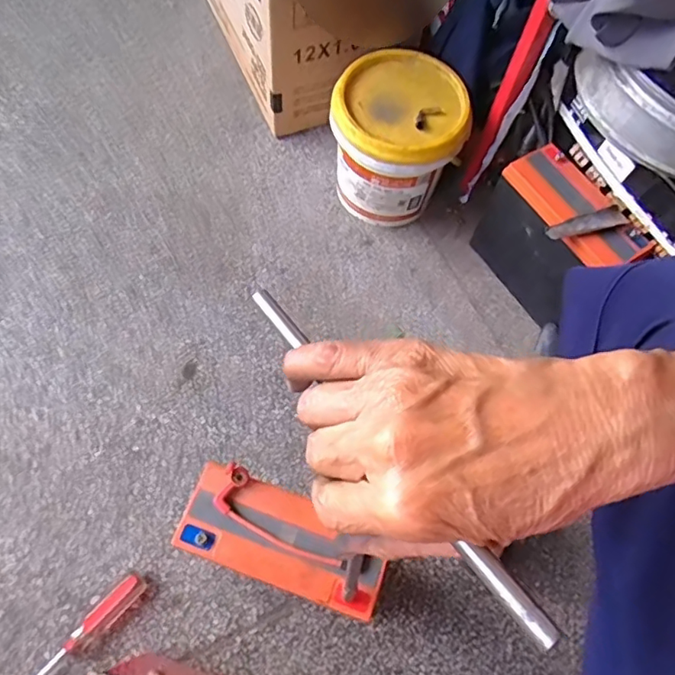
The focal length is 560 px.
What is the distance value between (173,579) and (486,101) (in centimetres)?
70.8

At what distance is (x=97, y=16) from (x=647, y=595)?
1.195 meters

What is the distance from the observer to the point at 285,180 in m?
0.876

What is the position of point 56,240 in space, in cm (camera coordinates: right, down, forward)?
(-40.2, -13.9, 79.7)

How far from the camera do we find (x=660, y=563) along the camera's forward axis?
1.013 ft

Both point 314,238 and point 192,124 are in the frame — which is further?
point 192,124

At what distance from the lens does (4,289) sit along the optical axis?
2.489 ft

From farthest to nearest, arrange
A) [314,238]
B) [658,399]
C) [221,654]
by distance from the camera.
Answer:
1. [314,238]
2. [221,654]
3. [658,399]

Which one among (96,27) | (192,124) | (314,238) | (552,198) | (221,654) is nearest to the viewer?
(221,654)

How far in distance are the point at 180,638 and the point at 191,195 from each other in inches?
23.44

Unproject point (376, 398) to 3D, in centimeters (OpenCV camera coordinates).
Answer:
(1.4, 2.3, 20.5)

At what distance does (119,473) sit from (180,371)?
0.143 metres

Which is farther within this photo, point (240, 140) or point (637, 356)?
point (240, 140)

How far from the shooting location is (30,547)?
616mm

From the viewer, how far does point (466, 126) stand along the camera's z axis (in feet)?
2.318

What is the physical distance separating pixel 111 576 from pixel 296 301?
402mm

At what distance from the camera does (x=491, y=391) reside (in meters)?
0.201

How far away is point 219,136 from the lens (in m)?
0.902

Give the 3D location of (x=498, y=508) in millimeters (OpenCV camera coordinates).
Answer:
(55, 58, 190)

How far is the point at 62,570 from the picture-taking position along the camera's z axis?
61.0 cm

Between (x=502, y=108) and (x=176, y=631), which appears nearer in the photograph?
(x=176, y=631)

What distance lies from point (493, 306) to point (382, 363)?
2.038 ft

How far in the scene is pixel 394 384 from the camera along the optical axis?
0.203m
